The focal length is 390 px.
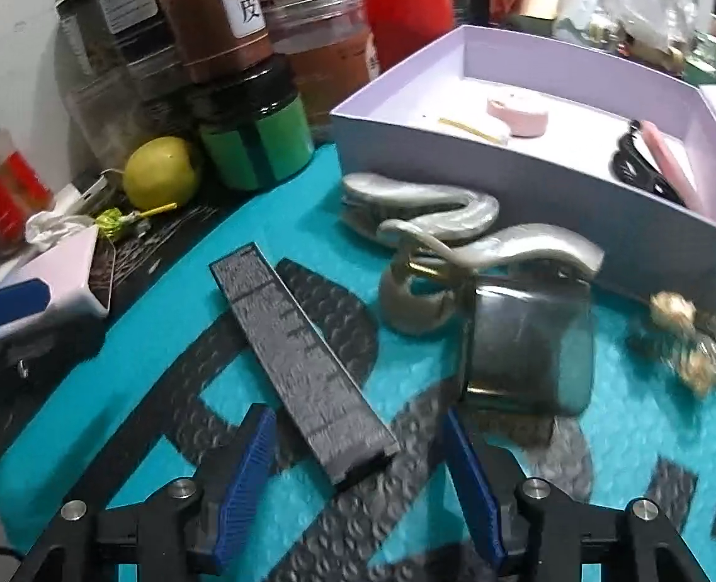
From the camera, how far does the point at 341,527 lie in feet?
0.376

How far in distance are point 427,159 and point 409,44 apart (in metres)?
0.173

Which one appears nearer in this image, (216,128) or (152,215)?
(216,128)

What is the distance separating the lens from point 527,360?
0.368 feet

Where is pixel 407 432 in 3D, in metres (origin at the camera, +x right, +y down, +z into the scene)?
(0.018, 0.051, 0.135)

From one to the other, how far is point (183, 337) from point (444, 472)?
135 mm

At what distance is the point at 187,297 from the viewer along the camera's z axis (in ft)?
0.638

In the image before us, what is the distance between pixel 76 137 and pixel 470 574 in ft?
1.379

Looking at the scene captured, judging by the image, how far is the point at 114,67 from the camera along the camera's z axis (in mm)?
232

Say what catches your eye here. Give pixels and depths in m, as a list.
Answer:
- gold trinket [689,346]: 0.114 m

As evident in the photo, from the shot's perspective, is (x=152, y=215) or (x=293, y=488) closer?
(x=293, y=488)

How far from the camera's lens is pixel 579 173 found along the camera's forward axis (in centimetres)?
13.0

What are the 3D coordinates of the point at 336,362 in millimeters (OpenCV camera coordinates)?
(-8, 25, 136)

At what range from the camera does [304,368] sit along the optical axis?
136 mm

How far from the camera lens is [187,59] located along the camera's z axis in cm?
19.7

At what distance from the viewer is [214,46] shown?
189mm

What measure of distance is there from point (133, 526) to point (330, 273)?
145 millimetres

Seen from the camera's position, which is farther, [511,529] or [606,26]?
[606,26]
